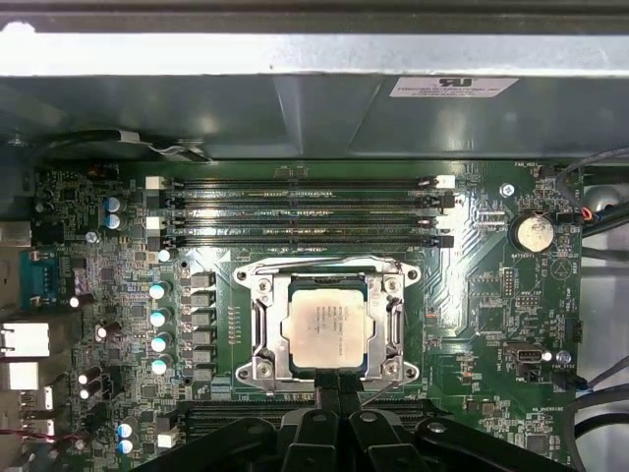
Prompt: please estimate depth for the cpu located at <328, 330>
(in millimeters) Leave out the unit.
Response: 212

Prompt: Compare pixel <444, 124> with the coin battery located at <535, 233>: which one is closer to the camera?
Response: pixel <444, 124>

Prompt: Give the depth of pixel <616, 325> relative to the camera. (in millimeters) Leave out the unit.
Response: 236

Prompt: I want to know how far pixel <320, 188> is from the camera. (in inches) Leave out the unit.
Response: 8.4

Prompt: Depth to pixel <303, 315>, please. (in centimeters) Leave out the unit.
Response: 21.1

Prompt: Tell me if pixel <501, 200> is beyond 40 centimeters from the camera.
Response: Nope

